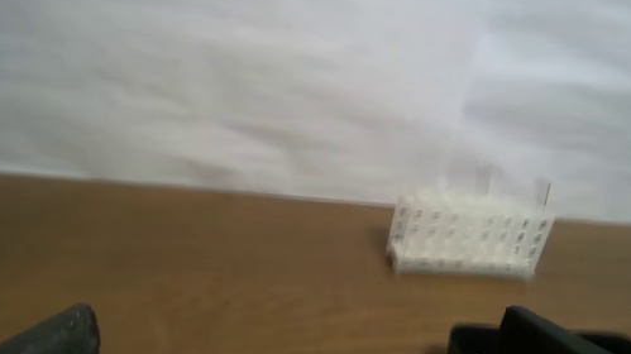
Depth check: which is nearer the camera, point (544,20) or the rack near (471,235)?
The rack near (471,235).

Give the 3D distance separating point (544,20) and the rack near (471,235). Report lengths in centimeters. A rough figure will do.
33 cm.

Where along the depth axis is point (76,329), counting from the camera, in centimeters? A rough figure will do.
9 cm.

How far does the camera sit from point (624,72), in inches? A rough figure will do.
25 in.

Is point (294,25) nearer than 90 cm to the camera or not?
Yep.

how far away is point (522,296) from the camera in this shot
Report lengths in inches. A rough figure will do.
19 in.

